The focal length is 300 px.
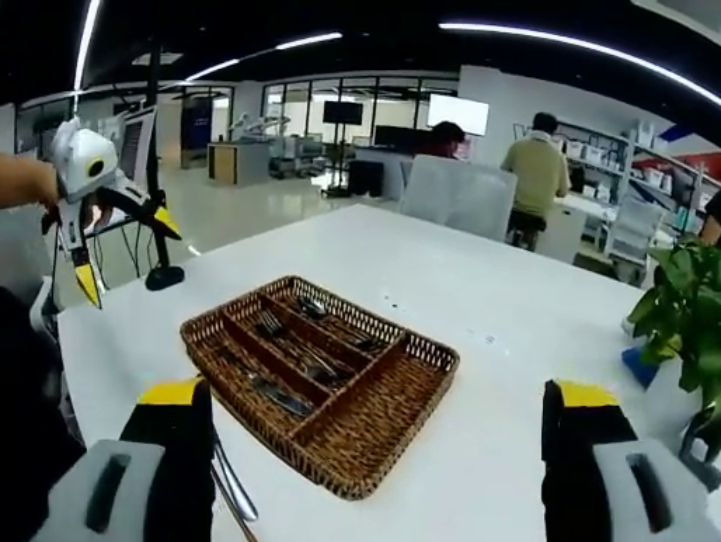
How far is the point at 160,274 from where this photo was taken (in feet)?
1.854

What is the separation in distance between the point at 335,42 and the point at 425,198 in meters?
4.960

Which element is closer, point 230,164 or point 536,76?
point 536,76

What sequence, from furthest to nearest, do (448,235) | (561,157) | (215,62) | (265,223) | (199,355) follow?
(215,62) → (265,223) → (561,157) → (448,235) → (199,355)

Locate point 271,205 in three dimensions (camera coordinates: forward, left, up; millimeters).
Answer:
(4005, 1263, 914)

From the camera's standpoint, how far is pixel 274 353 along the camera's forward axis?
1.270 feet

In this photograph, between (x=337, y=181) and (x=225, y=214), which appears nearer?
(x=225, y=214)

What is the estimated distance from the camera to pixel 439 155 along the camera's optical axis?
2.072m

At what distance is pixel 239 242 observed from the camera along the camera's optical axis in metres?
0.819

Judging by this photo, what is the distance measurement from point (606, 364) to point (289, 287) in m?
0.661

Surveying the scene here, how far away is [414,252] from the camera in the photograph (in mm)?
849

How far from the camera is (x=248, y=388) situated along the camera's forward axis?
1.214ft

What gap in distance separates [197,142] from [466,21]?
5520 millimetres

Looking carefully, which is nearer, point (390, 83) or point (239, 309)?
point (239, 309)

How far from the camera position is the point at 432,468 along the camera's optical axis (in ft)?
0.937

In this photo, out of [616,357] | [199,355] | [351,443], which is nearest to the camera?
[351,443]

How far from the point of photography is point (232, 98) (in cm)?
523.6

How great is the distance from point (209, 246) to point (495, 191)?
264.8 cm

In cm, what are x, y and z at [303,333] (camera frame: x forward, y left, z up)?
(47.0, 9.2, -10.1)

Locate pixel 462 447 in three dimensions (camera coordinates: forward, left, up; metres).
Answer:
(0.311, -0.125, -0.224)

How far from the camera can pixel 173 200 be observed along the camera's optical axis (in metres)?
4.061

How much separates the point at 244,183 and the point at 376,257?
4.854 metres

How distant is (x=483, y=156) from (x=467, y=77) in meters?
1.508
